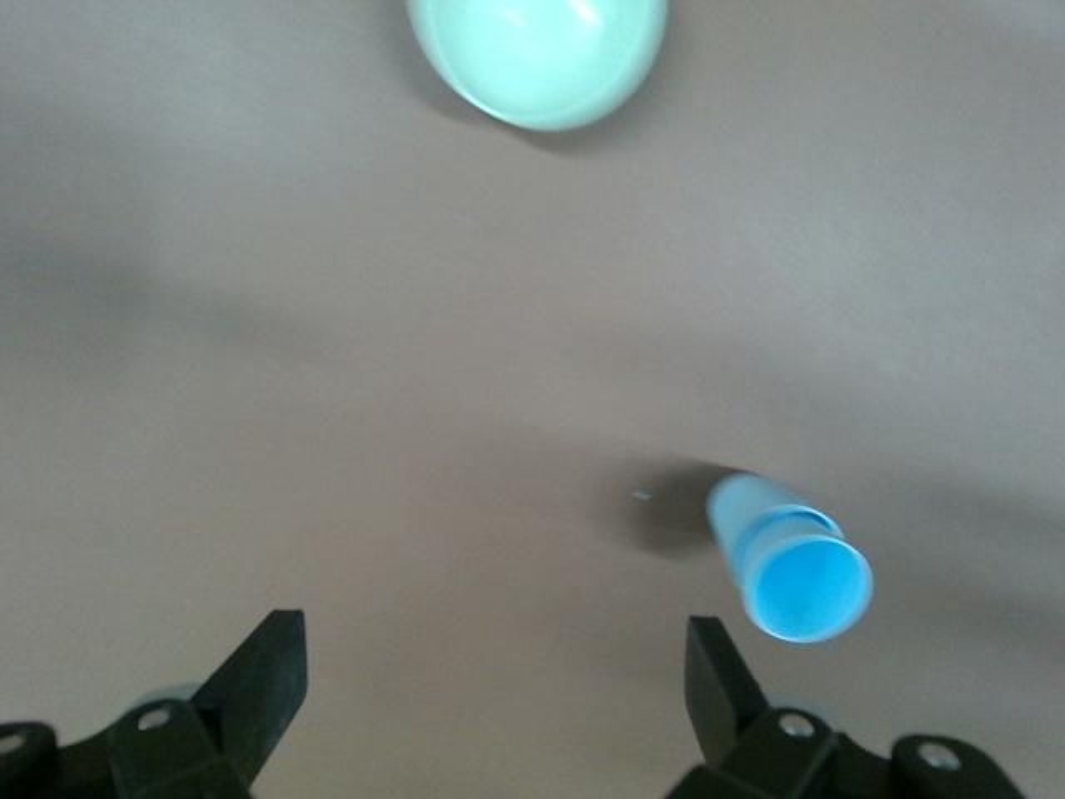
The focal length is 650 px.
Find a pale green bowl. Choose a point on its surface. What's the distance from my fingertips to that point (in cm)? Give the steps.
Where the fingertips would meet: pixel (497, 650), depth ≈ 16.4 cm
Pale green bowl: pixel (536, 50), depth ≈ 39.8 cm
Forward = object depth - fingertip depth = 39.8 - 16.4 = 23.4 cm
Right of the fingertips ≈ 1.0 cm
Down from the fingertips ≈ -28.3 cm
Total distance = √(forward² + right² + down²) = √(23.4² + 1.0² + (-28.3)²) = 36.7 cm
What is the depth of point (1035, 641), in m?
0.571
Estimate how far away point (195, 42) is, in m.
0.395
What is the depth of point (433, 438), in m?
0.481
